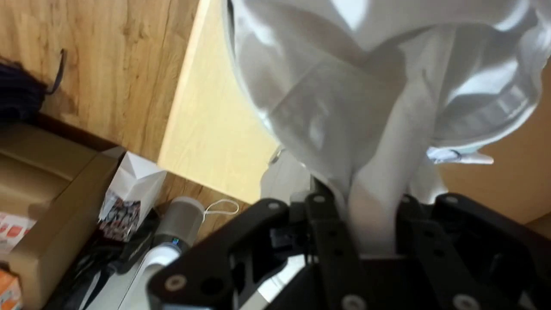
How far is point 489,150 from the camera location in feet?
2.663

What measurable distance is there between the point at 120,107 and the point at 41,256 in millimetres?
708

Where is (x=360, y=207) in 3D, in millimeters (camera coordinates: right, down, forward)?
(33, 20, 124)

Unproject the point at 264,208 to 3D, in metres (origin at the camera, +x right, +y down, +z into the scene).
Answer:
(-0.005, 0.020, 0.119)

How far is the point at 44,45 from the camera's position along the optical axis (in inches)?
53.51

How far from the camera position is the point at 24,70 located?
145.9 cm

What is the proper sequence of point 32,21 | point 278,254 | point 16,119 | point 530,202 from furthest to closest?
point 16,119 > point 32,21 > point 530,202 > point 278,254

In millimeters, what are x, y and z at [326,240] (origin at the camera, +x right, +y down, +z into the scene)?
(15, 25, 95)

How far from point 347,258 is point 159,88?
4.834ft

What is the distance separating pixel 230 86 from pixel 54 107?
125.3cm

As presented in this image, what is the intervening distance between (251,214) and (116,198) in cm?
169.9

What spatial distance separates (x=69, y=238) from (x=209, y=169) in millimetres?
832

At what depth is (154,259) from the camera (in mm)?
1653

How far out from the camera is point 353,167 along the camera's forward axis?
141 mm

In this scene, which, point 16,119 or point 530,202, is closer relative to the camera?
point 530,202

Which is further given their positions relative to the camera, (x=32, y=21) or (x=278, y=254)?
(x=32, y=21)

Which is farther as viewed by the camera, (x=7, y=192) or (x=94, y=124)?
(x=94, y=124)

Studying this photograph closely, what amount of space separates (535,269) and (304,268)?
0.067 metres

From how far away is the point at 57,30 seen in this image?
51.34 inches

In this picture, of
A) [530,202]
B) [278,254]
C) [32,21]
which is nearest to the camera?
[278,254]

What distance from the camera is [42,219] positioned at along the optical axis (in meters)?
1.275

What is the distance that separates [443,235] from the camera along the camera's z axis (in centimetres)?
9.7

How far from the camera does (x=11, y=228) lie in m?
1.319
